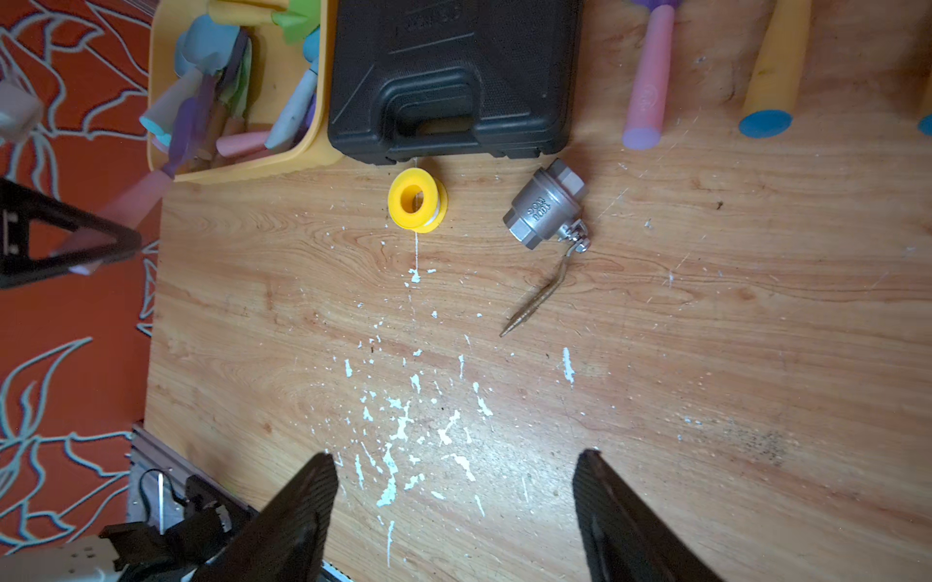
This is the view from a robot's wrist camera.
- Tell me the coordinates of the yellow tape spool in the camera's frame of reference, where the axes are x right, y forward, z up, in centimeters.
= [-4.1, 35.7, 8.5]
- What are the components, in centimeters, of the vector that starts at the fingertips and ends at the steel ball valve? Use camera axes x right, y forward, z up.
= [7.1, 16.0, 10.5]
